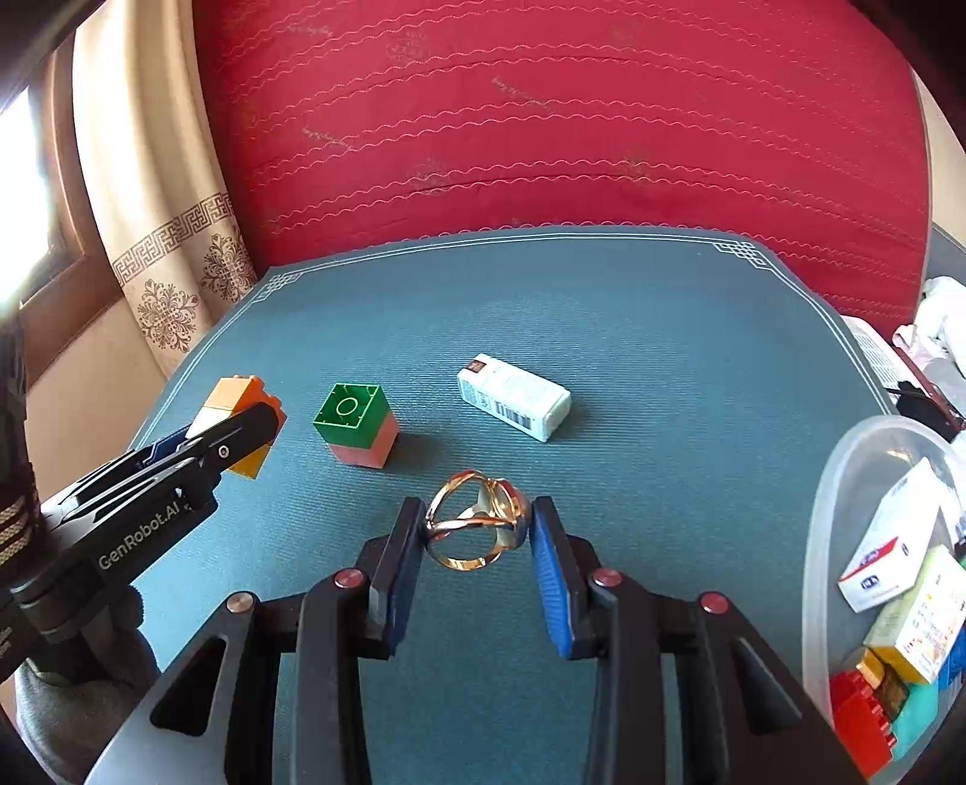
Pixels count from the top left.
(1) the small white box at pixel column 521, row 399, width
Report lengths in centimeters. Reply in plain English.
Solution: Around 3.1 centimetres, I'd say.
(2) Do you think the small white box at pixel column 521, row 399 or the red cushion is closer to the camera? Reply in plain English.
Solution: The closer one is the small white box.
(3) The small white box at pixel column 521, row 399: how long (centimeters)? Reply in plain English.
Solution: That's around 6.6 centimetres.
